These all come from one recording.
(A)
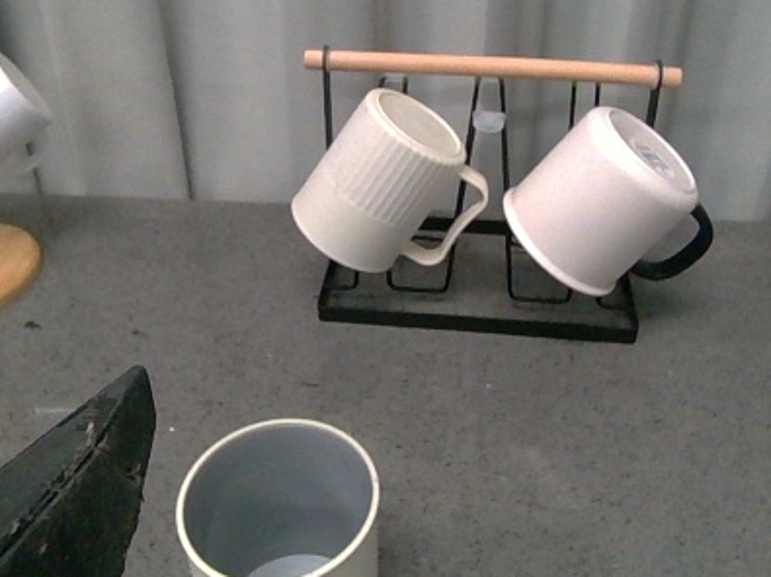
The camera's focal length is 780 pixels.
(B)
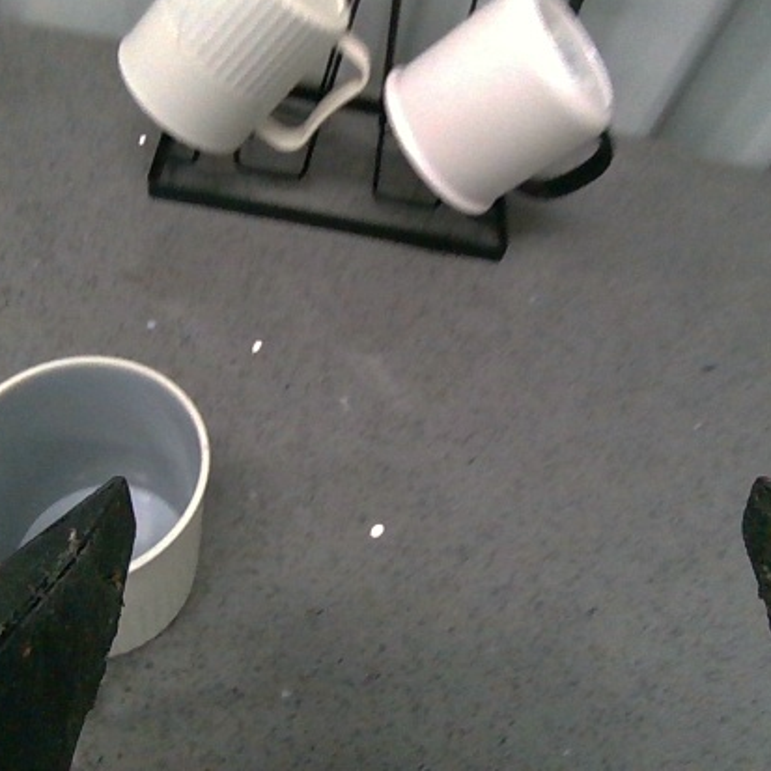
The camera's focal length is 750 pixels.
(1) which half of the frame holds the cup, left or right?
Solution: left
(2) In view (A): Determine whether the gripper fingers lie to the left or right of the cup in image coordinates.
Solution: left
